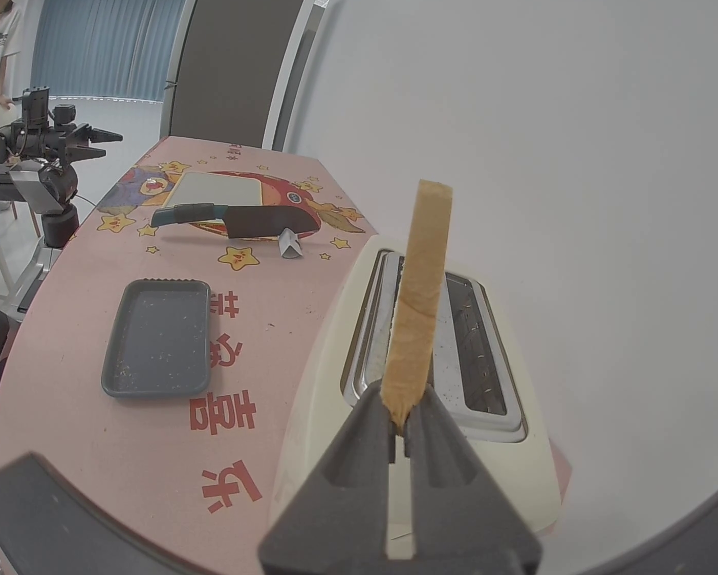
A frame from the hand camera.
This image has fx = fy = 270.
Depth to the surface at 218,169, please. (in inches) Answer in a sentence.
The surface at 218,169 sits about 26 inches away.
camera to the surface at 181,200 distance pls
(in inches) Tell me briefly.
Depth: 18 inches.
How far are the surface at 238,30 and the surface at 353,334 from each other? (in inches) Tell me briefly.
Just about 55 inches.
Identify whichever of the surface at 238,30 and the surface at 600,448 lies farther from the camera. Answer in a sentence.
It would be the surface at 238,30.
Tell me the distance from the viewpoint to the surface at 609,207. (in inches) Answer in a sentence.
It's 8 inches away.
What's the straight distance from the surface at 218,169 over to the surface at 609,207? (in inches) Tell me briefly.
Best guess: 33 inches.
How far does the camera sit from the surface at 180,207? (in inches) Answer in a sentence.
The surface at 180,207 sits about 14 inches away.
